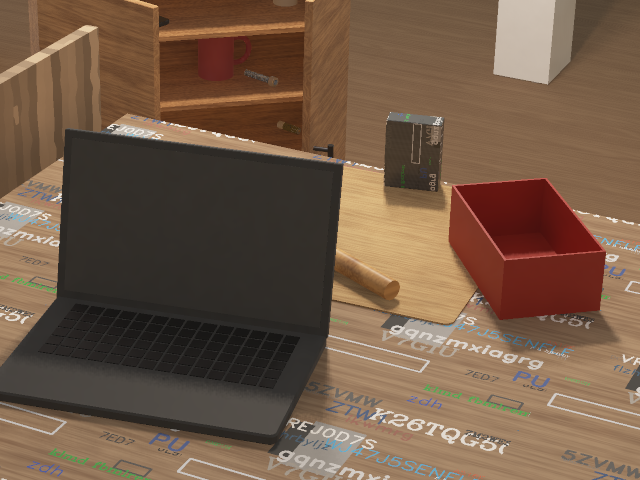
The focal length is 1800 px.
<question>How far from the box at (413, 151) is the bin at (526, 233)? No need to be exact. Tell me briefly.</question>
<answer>Looks like 0.2 metres.</answer>
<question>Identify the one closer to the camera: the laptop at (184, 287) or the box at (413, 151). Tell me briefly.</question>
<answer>The laptop is closer.</answer>
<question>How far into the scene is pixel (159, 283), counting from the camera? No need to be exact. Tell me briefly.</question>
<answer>Around 2.0 metres.</answer>
